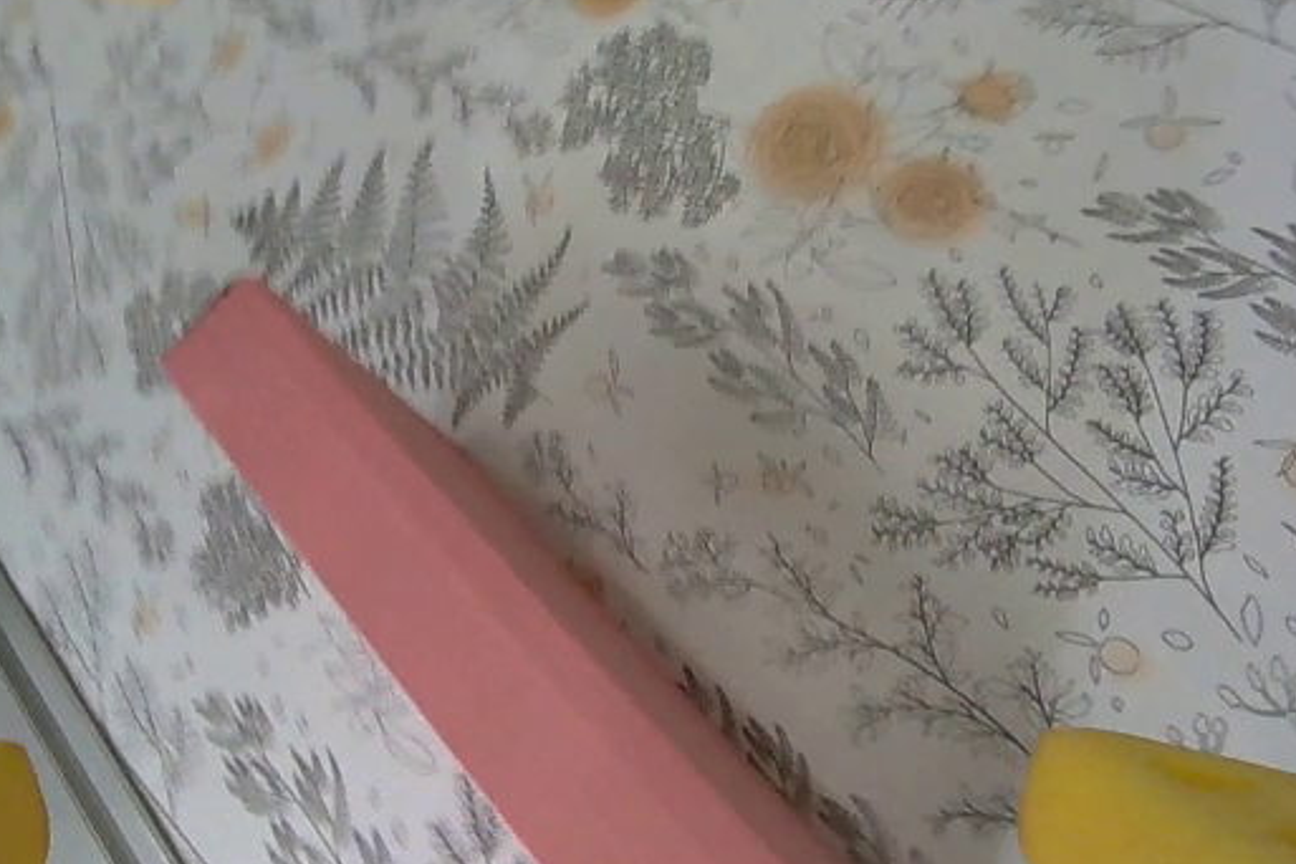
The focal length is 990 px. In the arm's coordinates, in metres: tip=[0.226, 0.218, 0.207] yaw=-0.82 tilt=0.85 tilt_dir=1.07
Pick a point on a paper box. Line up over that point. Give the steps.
Paper box: pixel (539, 688)
Going straight down, the gripper lands at: (683, 781)
Gap right in the image ≈ -0.022 m
Gap up in the image ≈ 0.015 m
Image right, in the arm's axes = (cos(yaw), sin(yaw)) = (cos(-0.82), sin(-0.82)) = (0.682, -0.731)
Image up, in the arm's axes = (-sin(yaw), cos(yaw)) = (0.731, 0.682)
Move = gap right × image right + gap up × image up = -0.022 × (0.682, -0.731) + 0.015 × (0.731, 0.682) = (-0.004, 0.026) m
New position = tip + move = (0.226, 0.218) + (-0.004, 0.026) = (0.222, 0.244) m
Distance to move = √((-0.004)² + 0.026²) = 0.026 m
Lined up before the move (within 0.02 m)? 0.026 ≥ 0.02, so no
